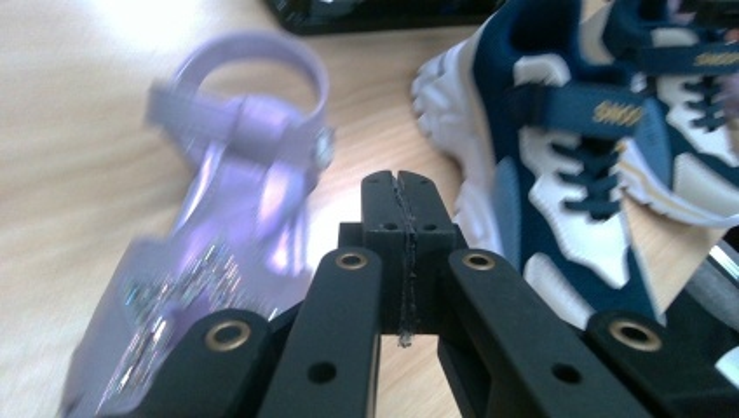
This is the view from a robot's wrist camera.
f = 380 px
does the spot at column 25, row 143 exceed 90 millimetres in distance from the camera
Answer yes or no. yes
How far apart, point to point, are the spot at column 359, row 370 and the spot at column 51, row 199? 169 millimetres
What's the distance to the spot at column 164, row 23 from the camera position? 231 millimetres
Q: distance between the spot at column 164, row 23 and the spot at column 56, row 335? 188 millimetres
depth from camera for the spot at column 722, row 129 294 millimetres
